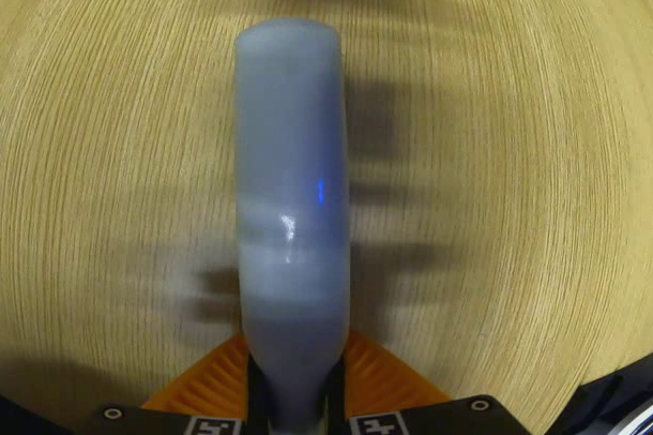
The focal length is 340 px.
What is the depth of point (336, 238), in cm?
9.8
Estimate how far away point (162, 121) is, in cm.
14.4
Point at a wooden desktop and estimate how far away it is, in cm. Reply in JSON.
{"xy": [46, 137], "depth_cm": 14.4}
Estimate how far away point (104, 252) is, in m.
0.138
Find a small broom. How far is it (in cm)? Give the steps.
Position in the image: (290, 201)
Edges: (238, 283), (349, 280)
Size in pixels = √((349 − 238)² + (283 − 280)²) = 111 px
Physical size ≈ 3.4 cm
Distance from the camera = focal length × physical size ÷ size in pixels = 340 × 3.4 ÷ 111 = 10.4 cm
